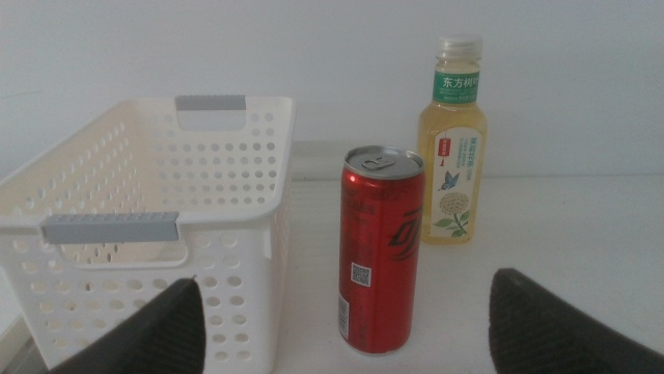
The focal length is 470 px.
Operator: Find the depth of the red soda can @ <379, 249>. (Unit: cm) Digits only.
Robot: 30.5
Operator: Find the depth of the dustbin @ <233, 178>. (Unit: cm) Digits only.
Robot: 52.6
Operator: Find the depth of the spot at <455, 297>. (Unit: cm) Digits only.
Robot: 42.2
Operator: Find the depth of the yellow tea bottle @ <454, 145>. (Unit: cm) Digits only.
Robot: 43.1
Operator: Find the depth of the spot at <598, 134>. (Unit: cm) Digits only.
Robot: 63.0
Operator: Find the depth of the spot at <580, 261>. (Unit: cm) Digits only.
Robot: 46.5
